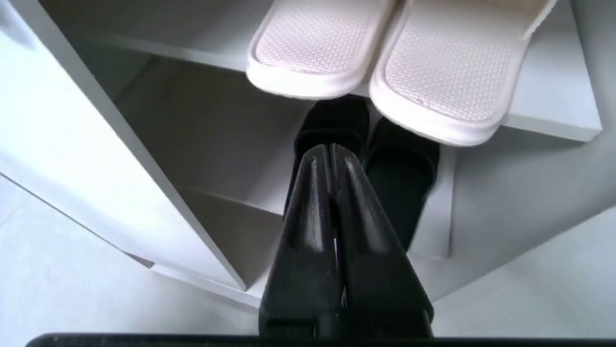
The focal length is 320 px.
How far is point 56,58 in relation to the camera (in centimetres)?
21.2

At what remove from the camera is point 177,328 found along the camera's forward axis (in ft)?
2.25

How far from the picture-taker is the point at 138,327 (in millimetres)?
694
